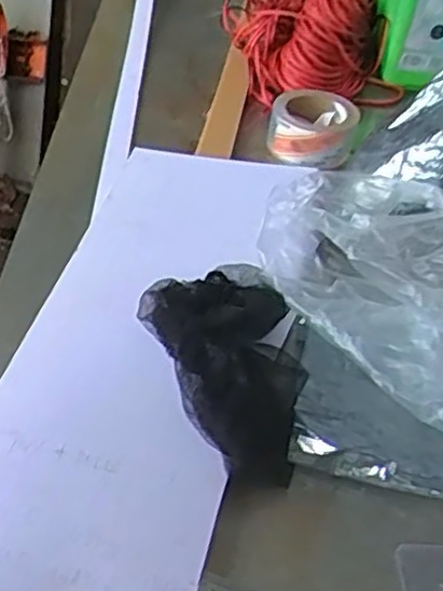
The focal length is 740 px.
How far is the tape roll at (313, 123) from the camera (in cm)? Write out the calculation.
Endpoints: (267, 123), (358, 122)
Physical size ≈ 11.1 cm
Size in pixels = √((358 - 267)² + (123 - 122)²) = 91 px
Depth = focal length × physical size / size in pixels = 740 × 11.1 / 91 = 90.3 cm
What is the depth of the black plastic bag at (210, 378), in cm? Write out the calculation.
Endpoints: (171, 278), (278, 487)
Physical size ≈ 19.7 cm
Size in pixels = √((278 - 171)² + (487 - 278)²) = 235 px
Depth = focal length × physical size / size in pixels = 740 × 19.7 / 235 = 62.0 cm
